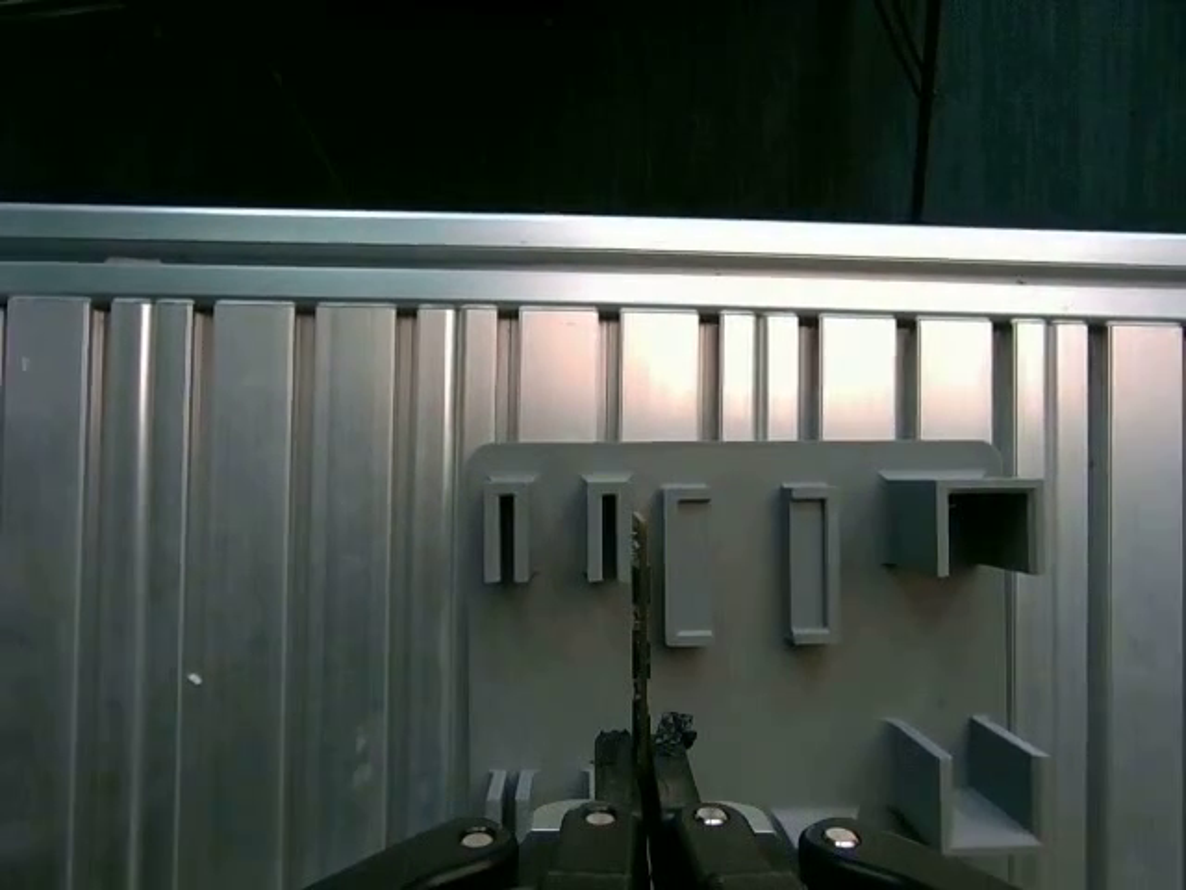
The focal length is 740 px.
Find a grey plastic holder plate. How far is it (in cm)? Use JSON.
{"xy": [768, 529], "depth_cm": 28.1}
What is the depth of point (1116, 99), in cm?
115.9
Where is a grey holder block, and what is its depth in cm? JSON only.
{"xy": [929, 501], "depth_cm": 25.0}
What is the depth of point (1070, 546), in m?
0.291
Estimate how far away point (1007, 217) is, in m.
1.138
